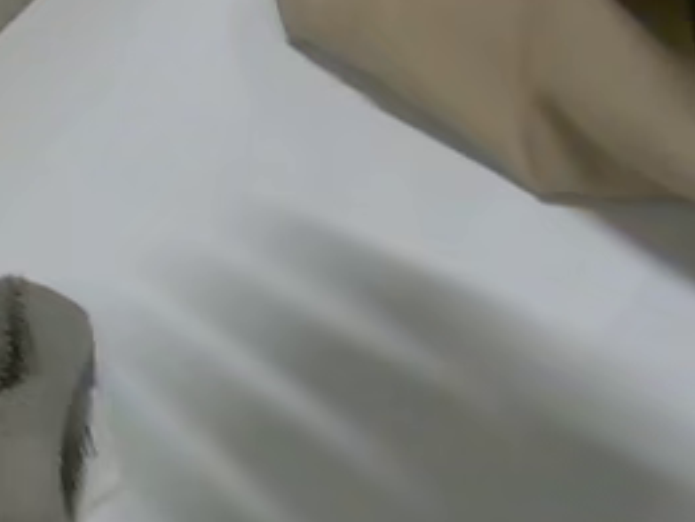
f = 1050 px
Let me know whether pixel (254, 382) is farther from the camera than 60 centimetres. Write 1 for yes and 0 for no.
0
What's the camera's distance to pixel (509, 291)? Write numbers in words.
Twenty-five centimetres
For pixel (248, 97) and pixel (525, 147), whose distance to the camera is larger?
Pixel (248, 97)
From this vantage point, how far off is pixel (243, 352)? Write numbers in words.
Twenty-nine centimetres
